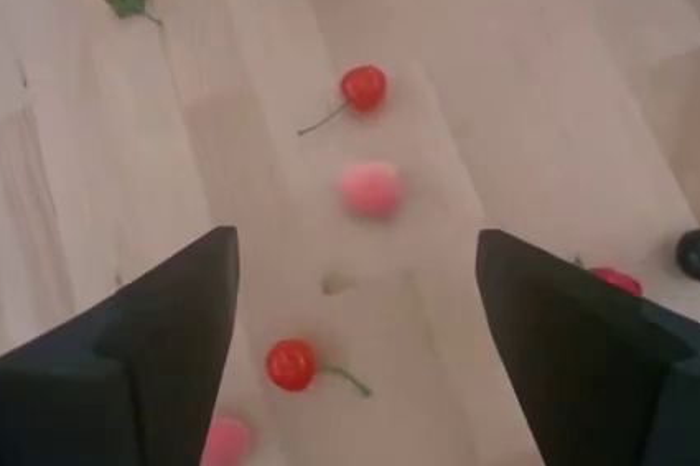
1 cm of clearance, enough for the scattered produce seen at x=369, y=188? no
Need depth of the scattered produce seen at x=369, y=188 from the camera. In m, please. It's 0.275 m away.
